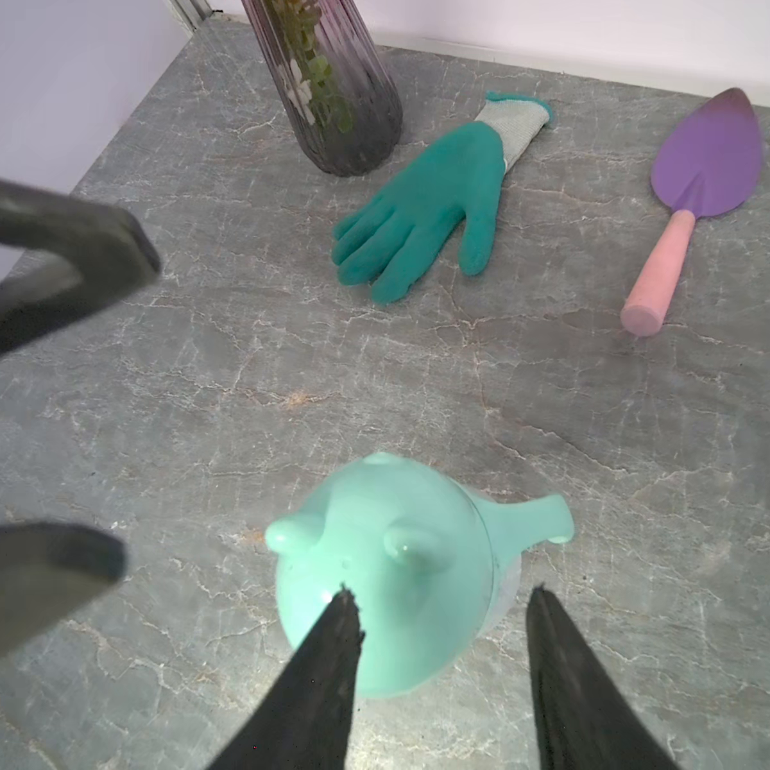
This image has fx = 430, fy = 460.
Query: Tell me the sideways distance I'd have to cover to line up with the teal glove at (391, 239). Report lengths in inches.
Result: Left by 1.7 inches.
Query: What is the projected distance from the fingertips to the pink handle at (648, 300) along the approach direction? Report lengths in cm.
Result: About 20.3 centimetres.
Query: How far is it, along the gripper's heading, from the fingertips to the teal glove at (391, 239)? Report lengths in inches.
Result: About 12.0 inches.
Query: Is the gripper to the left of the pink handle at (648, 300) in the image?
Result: Yes.
